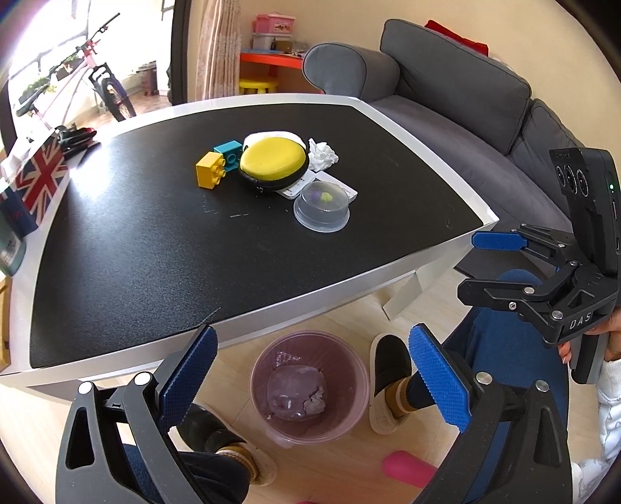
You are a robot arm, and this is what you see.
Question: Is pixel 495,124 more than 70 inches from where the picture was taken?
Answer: no

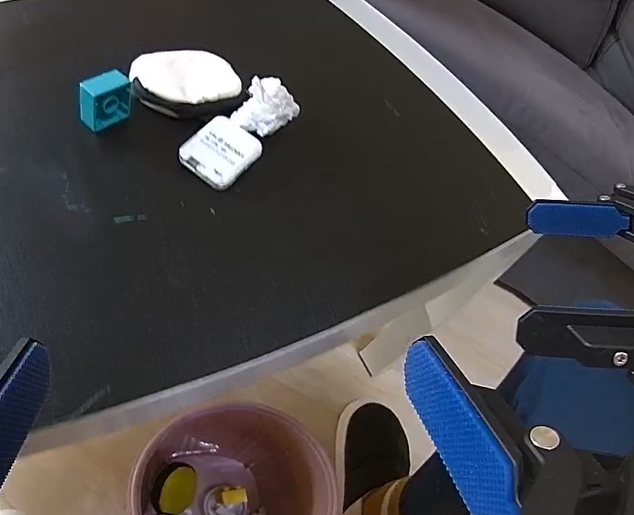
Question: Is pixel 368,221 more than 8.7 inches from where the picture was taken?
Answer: yes

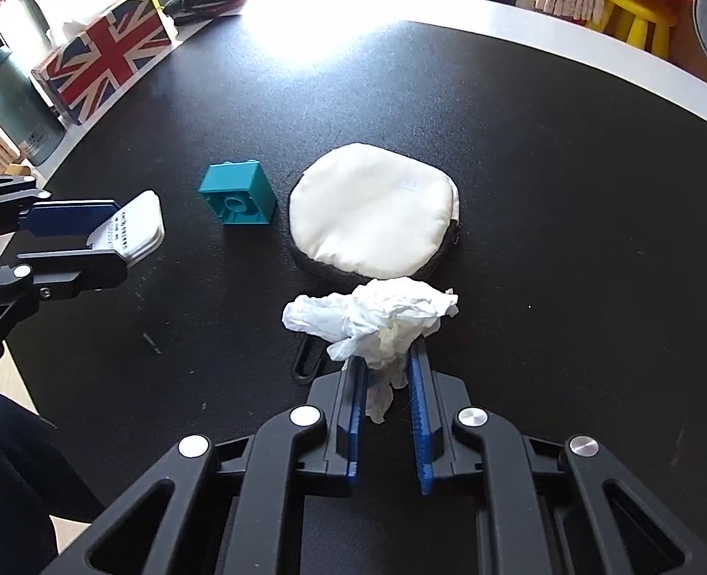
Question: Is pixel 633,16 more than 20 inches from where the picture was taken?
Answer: yes

